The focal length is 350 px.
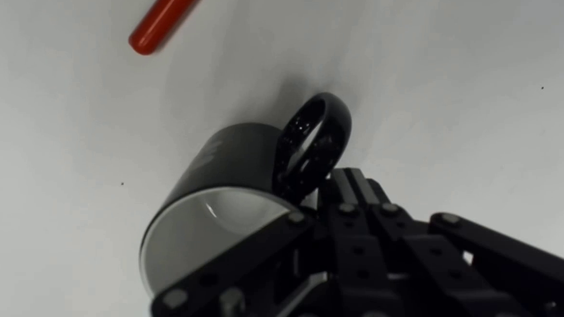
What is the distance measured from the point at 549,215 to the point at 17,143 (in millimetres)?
373

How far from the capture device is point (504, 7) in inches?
8.08

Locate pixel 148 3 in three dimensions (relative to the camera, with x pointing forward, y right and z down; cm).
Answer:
(20.9, -7.9, -9.2)

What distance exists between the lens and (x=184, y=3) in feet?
0.644

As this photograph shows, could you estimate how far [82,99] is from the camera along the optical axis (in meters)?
0.230

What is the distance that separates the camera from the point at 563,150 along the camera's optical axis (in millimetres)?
234

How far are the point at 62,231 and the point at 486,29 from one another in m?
0.318

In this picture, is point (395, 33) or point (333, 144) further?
point (395, 33)

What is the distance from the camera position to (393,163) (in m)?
0.240

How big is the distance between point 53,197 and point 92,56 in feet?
0.353

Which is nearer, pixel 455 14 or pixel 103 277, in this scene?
pixel 455 14

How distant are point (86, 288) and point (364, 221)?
255mm

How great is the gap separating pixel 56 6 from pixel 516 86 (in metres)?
0.285

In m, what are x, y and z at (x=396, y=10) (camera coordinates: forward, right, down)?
(0.207, 0.067, -0.087)

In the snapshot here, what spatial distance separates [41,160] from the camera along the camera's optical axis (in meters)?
0.245

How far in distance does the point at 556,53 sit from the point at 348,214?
187mm

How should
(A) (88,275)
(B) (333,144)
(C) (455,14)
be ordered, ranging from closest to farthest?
(B) (333,144), (C) (455,14), (A) (88,275)

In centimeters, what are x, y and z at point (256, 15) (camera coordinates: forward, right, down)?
(21.0, -1.5, -8.5)

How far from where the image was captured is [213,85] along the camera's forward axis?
225mm

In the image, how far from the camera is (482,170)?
240mm

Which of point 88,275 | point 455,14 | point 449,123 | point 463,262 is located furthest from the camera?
point 88,275

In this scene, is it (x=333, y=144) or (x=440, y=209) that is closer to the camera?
(x=333, y=144)

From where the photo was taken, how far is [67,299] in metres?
0.284
